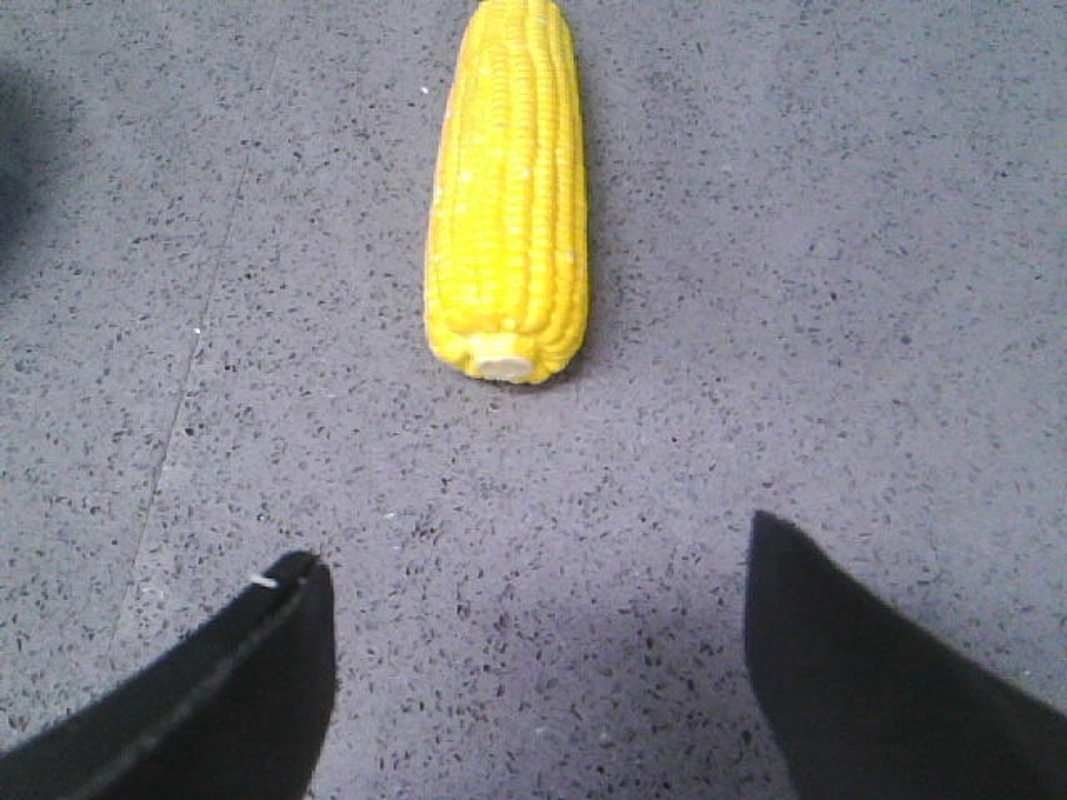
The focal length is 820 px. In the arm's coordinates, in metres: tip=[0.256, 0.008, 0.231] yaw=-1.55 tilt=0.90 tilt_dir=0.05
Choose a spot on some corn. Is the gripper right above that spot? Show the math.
Corn: pixel (505, 242)
Where the gripper would land: (568, 733)
Error right in the image ~ -0.013 m
Error up in the image ~ 0.127 m
Image right, in the arm's axes = (cos(yaw), sin(yaw)) = (cos(-1.55), sin(-1.55)) = (0.021, -1.000)
Image up, in the arm's axes = (-sin(yaw), cos(yaw)) = (1.000, 0.021)
Move = error right * image right + error up * image up = -0.013 * (0.021, -1.000) + 0.127 * (1.000, 0.021) = (0.127, 0.016) m
Goal = tip + move = (0.256, 0.008) + (0.127, 0.016) = (0.383, 0.024) m
Distance to move = sqrt(0.127**2 + 0.016**2) = 0.128 m
Lined up (within 0.02 m)? 0.128 >= 0.02, so no
